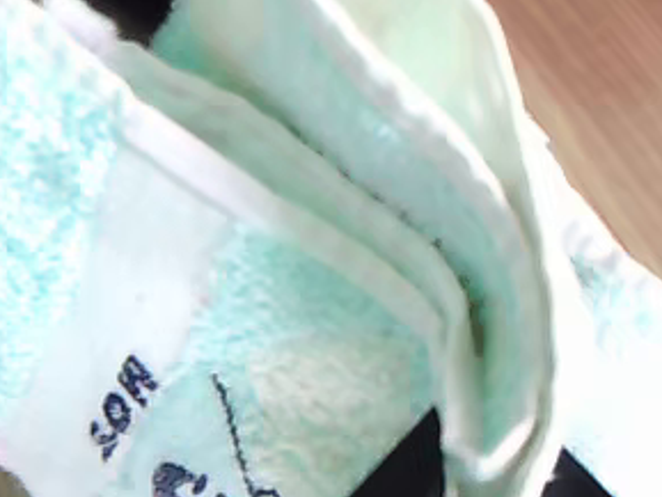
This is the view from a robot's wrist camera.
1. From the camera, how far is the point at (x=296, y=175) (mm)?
roughly 130 mm
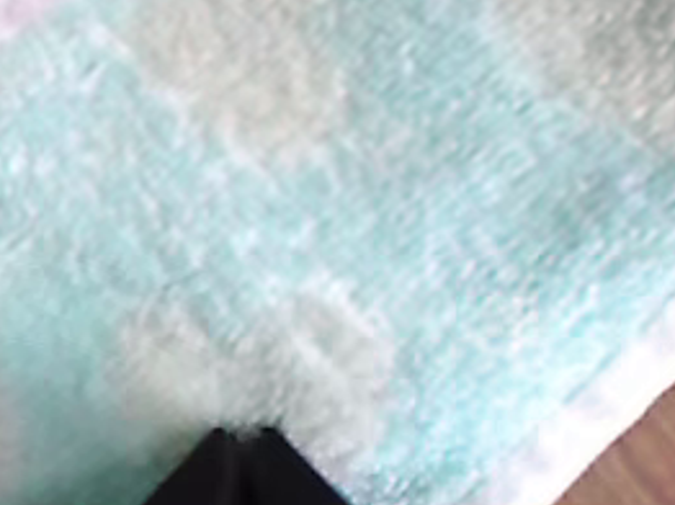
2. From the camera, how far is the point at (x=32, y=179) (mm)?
roughly 138 mm
